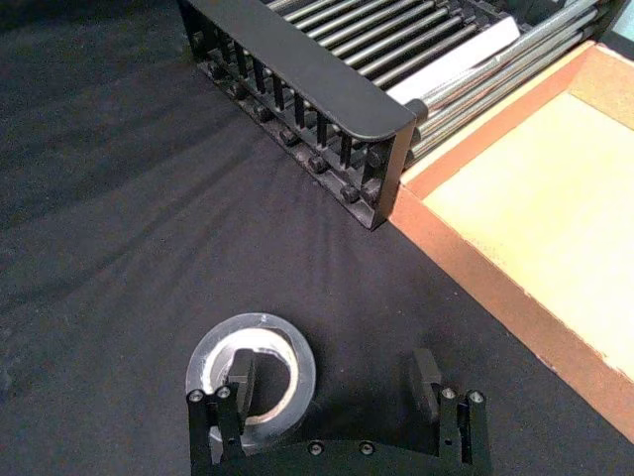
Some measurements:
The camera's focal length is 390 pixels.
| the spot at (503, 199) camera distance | 10.0 inches |
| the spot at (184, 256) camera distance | 9.3 inches |
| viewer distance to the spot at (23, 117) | 11.8 inches |
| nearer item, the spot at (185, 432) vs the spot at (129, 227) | the spot at (185, 432) |
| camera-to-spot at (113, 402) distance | 7.7 inches |
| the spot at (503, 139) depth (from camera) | 11.1 inches |
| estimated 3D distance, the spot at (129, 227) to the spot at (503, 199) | 9.6 inches |
